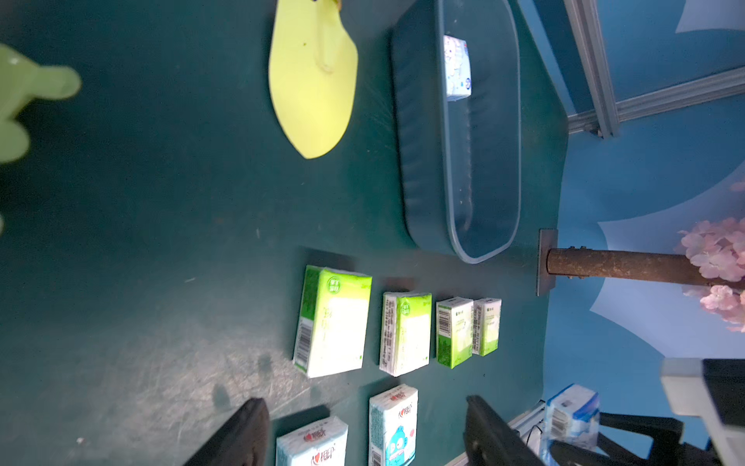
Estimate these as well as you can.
fingers to the yellow-green trowel located at (314, 51) forward along the approach axis (m): 0.168
the yellow-green trowel located at (314, 51) above/below tool axis (wrist cam) (m; use signs: + is up): +0.123
fingertip distance (the box located at (332, 326)) (m): 0.103
the yellow-green trowel located at (314, 51) L-R distance from jaws (m; use signs: + is right): -0.039
